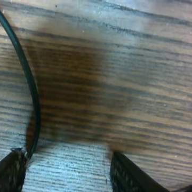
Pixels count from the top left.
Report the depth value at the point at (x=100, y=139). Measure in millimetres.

About 104mm from the camera.

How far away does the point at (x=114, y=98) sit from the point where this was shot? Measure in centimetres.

Approximately 9.9cm.

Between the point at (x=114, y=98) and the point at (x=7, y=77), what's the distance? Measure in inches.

Straight line: 2.4in.

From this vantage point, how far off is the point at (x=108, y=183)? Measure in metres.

The depth is 0.112m.

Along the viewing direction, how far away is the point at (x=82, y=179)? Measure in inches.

About 4.3in from the camera.

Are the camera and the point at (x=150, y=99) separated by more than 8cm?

Yes.

